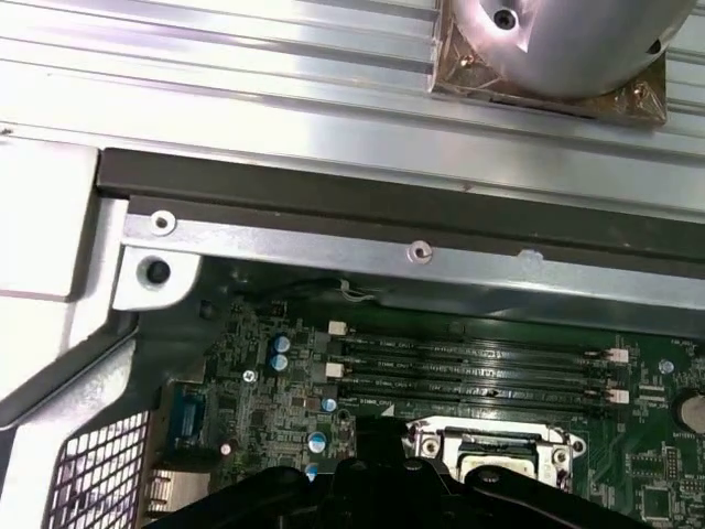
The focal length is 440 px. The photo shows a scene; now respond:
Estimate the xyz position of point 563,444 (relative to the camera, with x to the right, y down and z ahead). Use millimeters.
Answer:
(112, 92, 227)

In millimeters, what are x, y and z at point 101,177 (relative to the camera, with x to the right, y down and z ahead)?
(-47, -17, 83)

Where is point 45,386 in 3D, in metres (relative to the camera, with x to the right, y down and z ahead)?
(-0.060, 0.023, 0.086)

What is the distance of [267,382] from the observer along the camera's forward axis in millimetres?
223

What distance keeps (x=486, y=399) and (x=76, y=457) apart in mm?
184

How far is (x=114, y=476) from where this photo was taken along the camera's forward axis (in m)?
0.15

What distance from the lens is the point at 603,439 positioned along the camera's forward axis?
0.23 metres

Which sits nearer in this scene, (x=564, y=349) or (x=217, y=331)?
(x=217, y=331)

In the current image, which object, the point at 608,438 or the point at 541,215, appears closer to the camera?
the point at 541,215

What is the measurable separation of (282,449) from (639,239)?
18.6 centimetres

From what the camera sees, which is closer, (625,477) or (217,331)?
(217,331)

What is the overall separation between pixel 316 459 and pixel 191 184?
0.576 ft

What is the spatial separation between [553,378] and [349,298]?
0.394ft

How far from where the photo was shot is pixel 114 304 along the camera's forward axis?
82 millimetres

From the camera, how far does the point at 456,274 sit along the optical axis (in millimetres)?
86

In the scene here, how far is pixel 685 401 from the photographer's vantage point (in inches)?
9.25

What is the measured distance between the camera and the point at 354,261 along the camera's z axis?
0.279 feet

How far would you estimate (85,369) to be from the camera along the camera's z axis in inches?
3.58

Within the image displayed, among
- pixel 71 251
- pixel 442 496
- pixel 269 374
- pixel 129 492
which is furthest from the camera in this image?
pixel 269 374

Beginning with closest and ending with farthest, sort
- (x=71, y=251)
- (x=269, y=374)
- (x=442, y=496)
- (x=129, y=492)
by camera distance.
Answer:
1. (x=71, y=251)
2. (x=442, y=496)
3. (x=129, y=492)
4. (x=269, y=374)

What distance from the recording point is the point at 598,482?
0.23 meters

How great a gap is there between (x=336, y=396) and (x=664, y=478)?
0.19 m

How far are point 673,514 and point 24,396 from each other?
0.30 metres
